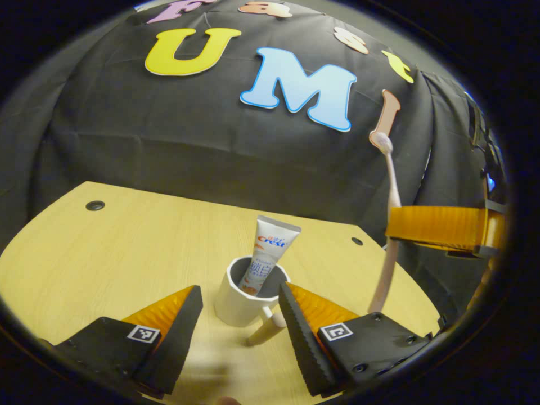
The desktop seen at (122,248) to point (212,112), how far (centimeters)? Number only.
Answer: 42.8
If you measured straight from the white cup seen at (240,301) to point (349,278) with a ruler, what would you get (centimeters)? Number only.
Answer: 35.2
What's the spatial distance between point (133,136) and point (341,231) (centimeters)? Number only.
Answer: 82.6
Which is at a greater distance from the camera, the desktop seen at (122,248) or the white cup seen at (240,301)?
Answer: desktop
